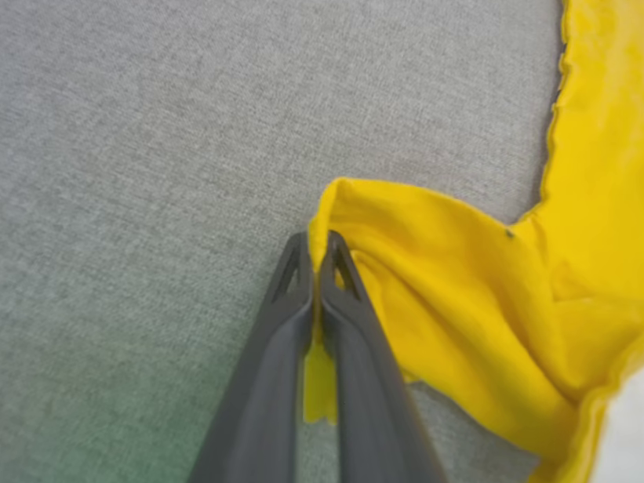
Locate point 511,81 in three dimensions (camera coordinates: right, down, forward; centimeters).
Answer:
(8.5, -7.2, 16.9)

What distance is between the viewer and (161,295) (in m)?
0.101

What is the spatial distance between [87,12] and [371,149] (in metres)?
0.111

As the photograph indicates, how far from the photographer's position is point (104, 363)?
0.094 metres

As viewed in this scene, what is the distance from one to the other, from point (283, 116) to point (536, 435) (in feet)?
0.392

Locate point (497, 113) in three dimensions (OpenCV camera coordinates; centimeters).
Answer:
(7.3, -5.3, 15.8)

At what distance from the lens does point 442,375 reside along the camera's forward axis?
4.25 inches

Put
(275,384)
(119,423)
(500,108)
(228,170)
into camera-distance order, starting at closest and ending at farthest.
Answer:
(275,384) → (119,423) → (228,170) → (500,108)

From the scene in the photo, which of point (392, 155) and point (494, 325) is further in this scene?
point (392, 155)

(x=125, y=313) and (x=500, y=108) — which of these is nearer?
(x=125, y=313)

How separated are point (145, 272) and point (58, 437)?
0.043m

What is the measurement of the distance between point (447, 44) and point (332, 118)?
0.251ft

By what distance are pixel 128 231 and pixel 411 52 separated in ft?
0.432

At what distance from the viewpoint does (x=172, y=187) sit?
11.0 cm

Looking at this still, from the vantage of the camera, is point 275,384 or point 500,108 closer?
point 275,384

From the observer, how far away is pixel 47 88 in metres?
0.109

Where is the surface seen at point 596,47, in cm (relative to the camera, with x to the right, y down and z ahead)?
(14.2, -10.1, 19.3)

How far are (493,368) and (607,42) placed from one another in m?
0.198

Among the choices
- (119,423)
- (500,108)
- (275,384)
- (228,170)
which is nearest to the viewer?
(275,384)

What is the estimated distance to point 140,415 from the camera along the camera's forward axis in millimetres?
94

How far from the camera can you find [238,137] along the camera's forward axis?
120mm

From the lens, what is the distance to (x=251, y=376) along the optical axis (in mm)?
63

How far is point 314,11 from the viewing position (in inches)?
5.94
